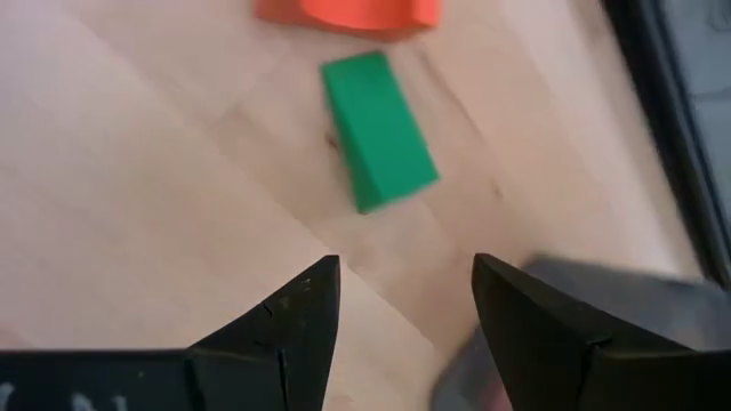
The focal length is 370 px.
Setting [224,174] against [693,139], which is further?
[693,139]

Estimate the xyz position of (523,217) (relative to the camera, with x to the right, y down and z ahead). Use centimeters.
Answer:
(8.7, 0.5, 20.7)

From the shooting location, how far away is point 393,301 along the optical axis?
0.172m

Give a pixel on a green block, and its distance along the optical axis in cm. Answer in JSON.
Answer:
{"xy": [377, 130], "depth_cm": 13.9}

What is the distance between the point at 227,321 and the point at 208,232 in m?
0.034

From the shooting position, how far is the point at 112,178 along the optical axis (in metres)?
0.106

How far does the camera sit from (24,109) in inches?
3.70

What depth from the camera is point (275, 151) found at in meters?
0.128

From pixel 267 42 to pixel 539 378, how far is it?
0.119 metres

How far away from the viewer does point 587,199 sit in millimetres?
234

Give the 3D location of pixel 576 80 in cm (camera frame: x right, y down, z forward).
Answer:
(11.7, -7.2, 20.6)

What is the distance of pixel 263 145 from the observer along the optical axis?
12.6 cm

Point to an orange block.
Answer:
[347,11]

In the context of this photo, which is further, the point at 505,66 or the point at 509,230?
the point at 509,230

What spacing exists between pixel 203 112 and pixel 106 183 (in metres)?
0.034

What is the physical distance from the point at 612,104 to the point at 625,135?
2.6cm

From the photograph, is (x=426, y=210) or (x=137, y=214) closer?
(x=137, y=214)

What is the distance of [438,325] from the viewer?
0.190 m

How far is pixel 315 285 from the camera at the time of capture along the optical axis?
0.268ft
